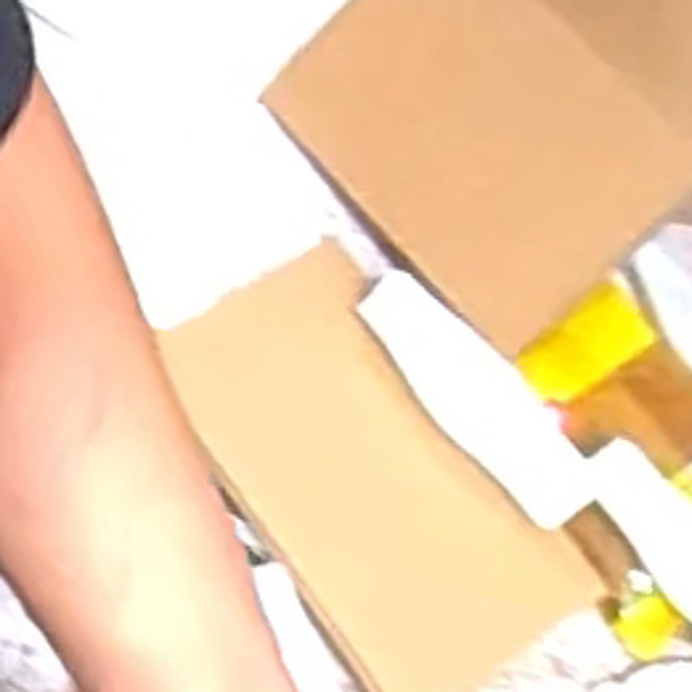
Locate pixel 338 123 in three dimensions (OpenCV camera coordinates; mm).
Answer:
(-3, -74, 559)

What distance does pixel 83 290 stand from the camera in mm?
346

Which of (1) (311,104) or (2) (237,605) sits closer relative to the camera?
(2) (237,605)

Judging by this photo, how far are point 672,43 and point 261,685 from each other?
0.919ft

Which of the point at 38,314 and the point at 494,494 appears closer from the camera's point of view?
the point at 38,314

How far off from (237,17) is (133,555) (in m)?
0.290

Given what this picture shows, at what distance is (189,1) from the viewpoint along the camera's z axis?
1.946 feet

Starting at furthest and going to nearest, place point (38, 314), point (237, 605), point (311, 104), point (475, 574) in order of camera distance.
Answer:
1. point (311, 104)
2. point (475, 574)
3. point (237, 605)
4. point (38, 314)

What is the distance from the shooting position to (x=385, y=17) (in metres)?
0.572

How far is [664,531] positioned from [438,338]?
0.294ft

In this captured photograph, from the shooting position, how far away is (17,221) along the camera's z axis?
0.333m

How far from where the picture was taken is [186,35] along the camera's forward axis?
58.8 centimetres

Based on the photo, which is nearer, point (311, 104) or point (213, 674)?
point (213, 674)

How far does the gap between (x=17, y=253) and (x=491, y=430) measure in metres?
0.212

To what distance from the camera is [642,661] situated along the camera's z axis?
19.83 inches

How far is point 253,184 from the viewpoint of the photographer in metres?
0.564

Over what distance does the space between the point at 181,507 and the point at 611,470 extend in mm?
187

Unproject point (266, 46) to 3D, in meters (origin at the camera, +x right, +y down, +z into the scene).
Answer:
(-0.028, -0.104, 0.584)

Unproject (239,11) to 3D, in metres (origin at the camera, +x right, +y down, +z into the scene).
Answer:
(-0.038, -0.117, 0.590)

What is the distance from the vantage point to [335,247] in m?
0.540

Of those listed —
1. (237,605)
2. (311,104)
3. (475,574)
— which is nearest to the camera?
(237,605)

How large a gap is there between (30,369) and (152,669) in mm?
70

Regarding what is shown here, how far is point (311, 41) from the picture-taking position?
578 mm
